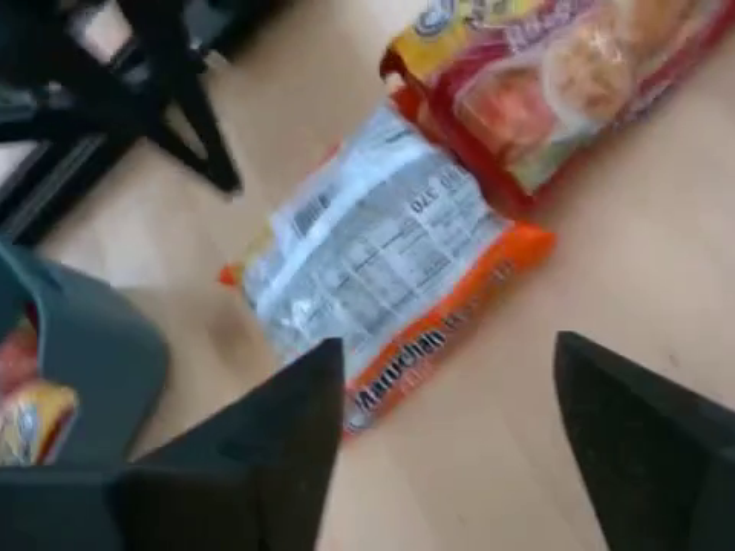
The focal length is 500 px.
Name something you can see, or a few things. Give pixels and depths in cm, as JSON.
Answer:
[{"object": "orange packet", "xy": [380, 276], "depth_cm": 21.2}]

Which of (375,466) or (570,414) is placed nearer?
(570,414)

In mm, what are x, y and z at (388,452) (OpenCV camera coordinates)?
(10, 79, 221)

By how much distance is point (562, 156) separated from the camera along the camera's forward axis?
7.82 inches

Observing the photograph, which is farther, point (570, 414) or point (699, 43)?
point (699, 43)

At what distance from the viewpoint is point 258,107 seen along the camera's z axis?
331mm

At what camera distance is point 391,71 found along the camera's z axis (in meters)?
0.238

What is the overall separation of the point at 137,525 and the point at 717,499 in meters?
0.060

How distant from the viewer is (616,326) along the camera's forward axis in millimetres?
183

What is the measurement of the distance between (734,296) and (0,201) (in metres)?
0.514

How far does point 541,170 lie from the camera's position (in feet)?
0.653

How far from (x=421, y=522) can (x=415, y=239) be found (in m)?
0.119

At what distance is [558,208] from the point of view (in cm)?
20.6

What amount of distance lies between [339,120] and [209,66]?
146mm

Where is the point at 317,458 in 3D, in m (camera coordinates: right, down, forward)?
(-0.008, 0.029, 0.078)

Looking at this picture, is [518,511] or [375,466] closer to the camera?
[518,511]

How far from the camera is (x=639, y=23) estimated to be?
183 mm

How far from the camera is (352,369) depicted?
8.53 inches
